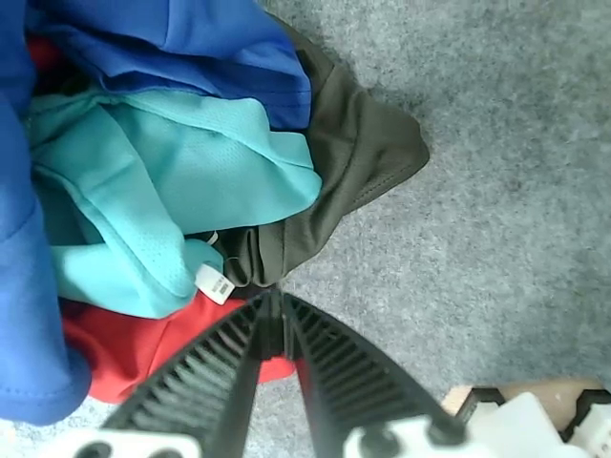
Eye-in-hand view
lens-to-point at (113, 237) distance:
13.2 cm.
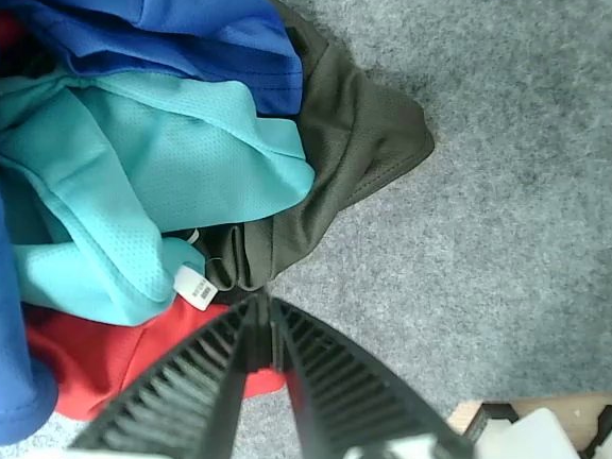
lens-to-point at (158, 184) distance:
15.7 cm.
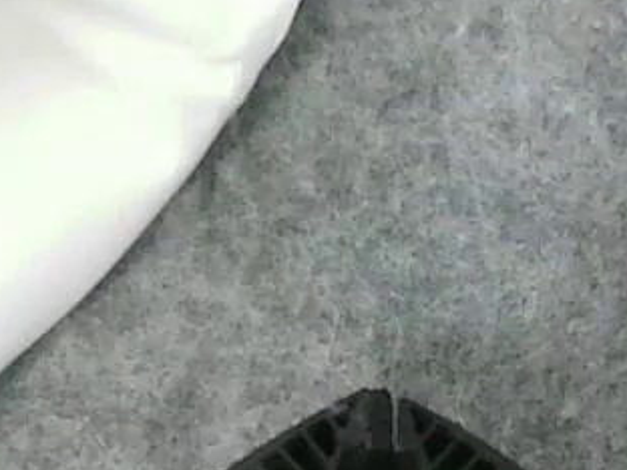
lens-to-point at (183, 458) distance:
13.9 cm.
